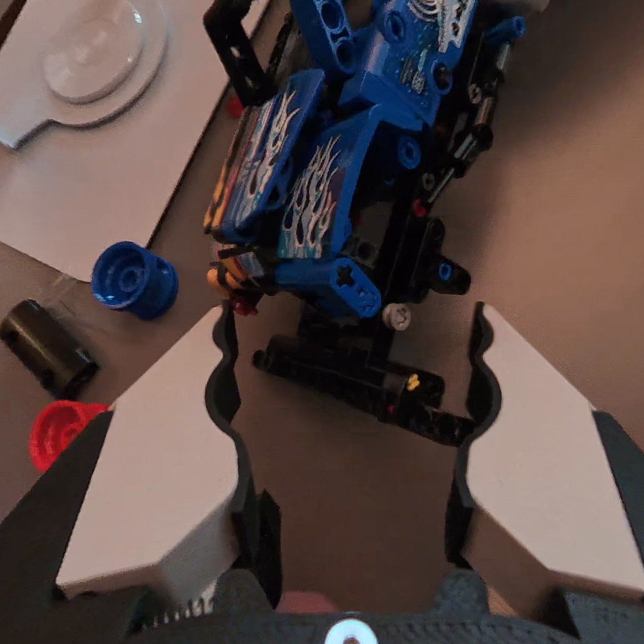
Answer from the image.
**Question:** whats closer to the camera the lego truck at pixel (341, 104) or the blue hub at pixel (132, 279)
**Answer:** The lego truck, I think.

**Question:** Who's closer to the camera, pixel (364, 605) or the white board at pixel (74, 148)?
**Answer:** The nearer one is pixel (364, 605).

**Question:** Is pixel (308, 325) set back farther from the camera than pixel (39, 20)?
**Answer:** No.

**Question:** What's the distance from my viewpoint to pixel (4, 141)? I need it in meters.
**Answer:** About 0.255 metres.

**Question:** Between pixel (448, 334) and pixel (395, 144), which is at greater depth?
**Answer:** Pixel (448, 334) sits farther back.

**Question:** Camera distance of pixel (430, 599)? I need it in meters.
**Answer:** It's about 0.136 metres away.

